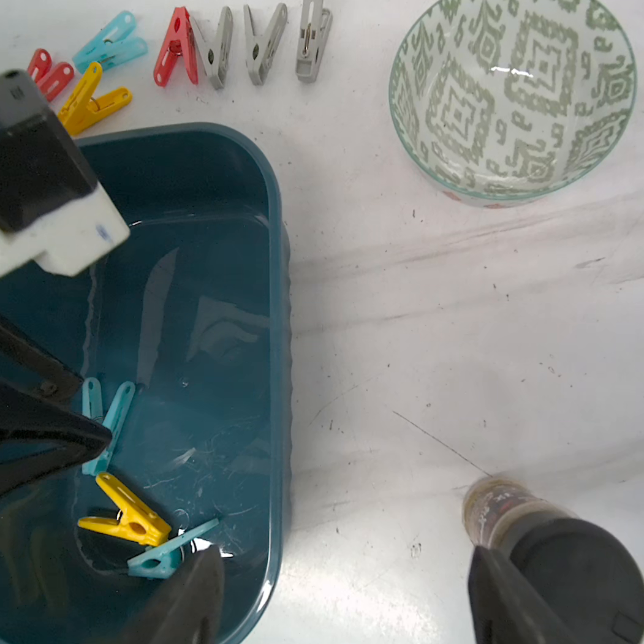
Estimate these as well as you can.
Operator: For the fingers to point straight at the red clothespin at pixel (x=179, y=40), how much horizontal and vertical travel is needed (mm)? Just the number. Positive means right and down.
Robot: [-126, -135]
Operator: How far sideways must you move the gripper to be aligned with the yellow clothespin at pixel (x=138, y=525) (mm)? Just the number. Use signs: + is right.
Robot: -127
Operator: In order to align with the light-blue clothespin at pixel (x=109, y=50), should the arm translate left or right?
Robot: left
Operator: Camera distance of the red clothespin at pixel (x=179, y=40) (mm)? Just the number.
Robot: 300
